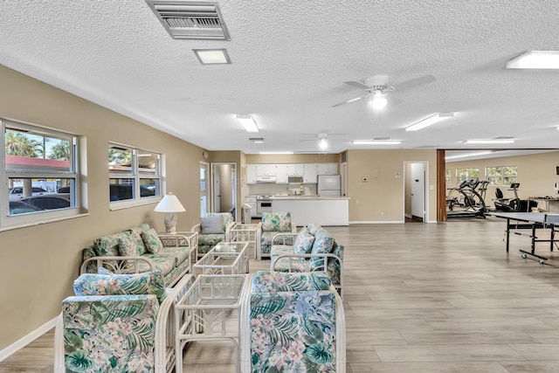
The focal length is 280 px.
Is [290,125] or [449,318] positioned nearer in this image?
[449,318]

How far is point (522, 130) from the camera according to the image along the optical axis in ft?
18.1

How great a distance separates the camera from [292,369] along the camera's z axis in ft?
5.73

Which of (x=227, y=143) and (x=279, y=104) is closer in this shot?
(x=279, y=104)

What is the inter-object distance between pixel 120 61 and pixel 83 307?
1803 millimetres

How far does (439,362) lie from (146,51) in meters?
3.25

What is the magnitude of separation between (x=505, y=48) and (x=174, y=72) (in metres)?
2.63

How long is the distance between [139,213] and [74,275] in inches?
59.2

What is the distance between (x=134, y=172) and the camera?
439cm

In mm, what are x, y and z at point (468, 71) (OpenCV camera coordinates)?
(1691, -1031, 2469)

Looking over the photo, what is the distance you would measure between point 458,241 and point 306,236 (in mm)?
4629

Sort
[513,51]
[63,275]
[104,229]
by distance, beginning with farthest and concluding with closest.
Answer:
[104,229] > [63,275] > [513,51]

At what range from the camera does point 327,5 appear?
1.53m

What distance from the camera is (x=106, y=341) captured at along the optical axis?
5.55 feet

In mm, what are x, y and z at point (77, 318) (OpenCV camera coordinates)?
(-1220, 795, 1665)

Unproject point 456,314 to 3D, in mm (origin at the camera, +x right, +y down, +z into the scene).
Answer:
(1854, 1346, 2895)

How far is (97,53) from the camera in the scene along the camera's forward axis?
2.07 meters

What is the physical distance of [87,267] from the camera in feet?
9.98

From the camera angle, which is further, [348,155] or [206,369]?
[348,155]

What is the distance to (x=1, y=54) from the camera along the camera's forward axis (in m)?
2.05

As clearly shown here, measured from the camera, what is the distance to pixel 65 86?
2.76 meters

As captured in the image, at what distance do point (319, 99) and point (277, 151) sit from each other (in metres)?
6.23

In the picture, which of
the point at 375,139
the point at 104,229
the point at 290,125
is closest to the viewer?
the point at 104,229
